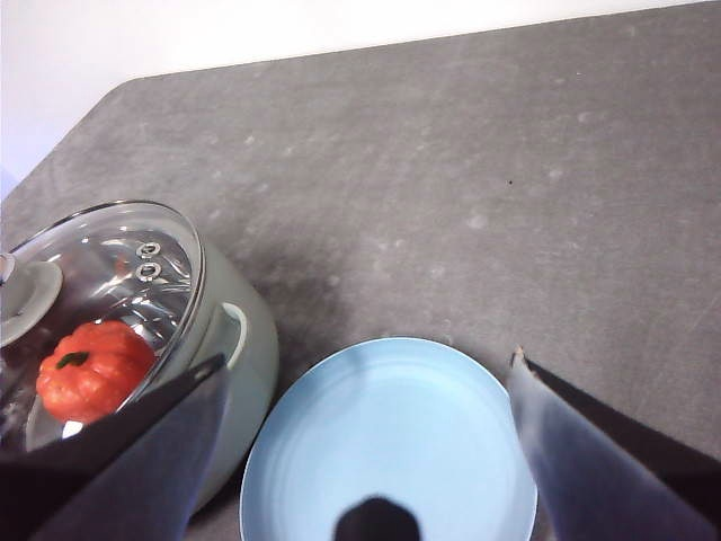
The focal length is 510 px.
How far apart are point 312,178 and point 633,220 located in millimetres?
336

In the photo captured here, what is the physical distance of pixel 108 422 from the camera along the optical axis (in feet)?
0.30

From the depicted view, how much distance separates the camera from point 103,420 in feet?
0.30

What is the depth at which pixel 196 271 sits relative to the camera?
1.116 feet

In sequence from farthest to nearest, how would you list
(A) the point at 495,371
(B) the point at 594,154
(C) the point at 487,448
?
(B) the point at 594,154 > (A) the point at 495,371 > (C) the point at 487,448

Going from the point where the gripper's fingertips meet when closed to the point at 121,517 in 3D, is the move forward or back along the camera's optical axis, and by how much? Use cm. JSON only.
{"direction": "back", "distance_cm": 5.2}

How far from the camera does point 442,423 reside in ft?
1.18

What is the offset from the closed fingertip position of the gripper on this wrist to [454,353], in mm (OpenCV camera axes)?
(61, 35, 232)

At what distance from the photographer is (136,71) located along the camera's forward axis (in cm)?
93.5

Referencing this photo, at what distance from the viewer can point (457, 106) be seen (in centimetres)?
58.3

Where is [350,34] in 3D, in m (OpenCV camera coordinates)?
(-0.027, -0.340, 0.738)

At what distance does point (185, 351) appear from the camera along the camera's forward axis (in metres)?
0.31

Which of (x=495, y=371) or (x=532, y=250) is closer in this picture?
(x=495, y=371)

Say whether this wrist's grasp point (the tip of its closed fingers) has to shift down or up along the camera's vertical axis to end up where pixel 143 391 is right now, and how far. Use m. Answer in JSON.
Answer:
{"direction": "down", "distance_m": 0.044}

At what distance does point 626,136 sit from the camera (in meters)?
0.47

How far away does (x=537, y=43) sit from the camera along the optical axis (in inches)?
23.98

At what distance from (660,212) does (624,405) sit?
0.558 feet

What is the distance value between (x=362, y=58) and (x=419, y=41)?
8.4 cm

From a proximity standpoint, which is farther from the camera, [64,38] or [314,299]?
[64,38]

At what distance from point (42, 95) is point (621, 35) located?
3.580 ft

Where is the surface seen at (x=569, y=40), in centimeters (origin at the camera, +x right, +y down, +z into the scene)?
(23.2, -26.6, 59.4)

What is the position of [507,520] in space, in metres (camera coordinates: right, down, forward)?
(0.083, 0.152, 0.308)

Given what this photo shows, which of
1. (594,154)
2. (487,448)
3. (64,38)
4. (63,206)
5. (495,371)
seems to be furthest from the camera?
(64,38)

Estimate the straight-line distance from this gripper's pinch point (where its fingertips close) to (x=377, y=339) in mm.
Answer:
259

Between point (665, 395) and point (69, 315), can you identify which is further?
point (69, 315)

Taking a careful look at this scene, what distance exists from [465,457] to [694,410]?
14.5 cm

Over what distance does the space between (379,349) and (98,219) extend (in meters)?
0.24
